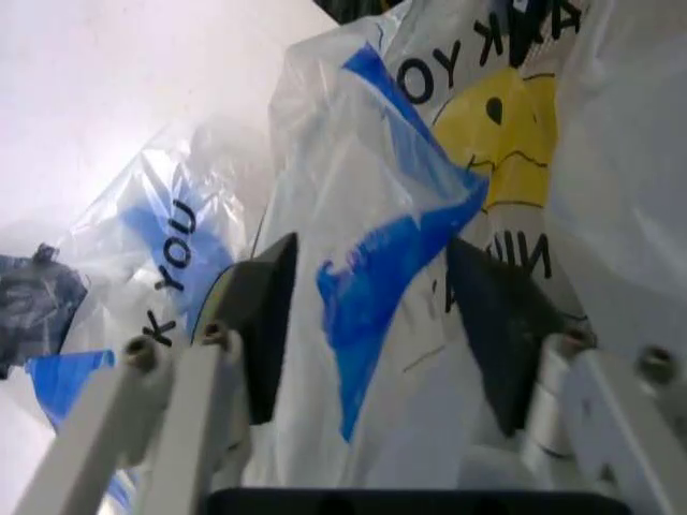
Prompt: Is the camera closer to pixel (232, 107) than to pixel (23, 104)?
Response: no

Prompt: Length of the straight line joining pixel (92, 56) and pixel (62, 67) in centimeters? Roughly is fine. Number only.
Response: 3

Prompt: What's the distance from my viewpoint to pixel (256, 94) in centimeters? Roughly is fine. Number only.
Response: 50

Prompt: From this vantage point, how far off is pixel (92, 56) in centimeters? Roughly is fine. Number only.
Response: 38

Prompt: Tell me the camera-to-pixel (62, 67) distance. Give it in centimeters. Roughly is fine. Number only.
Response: 36

